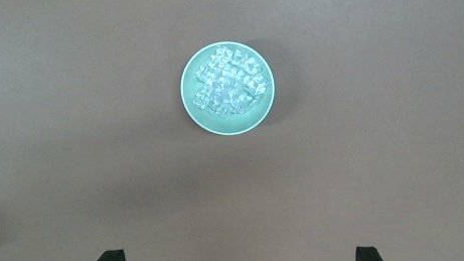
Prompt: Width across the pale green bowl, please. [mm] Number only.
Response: 135

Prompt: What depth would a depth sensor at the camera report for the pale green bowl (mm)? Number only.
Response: 586

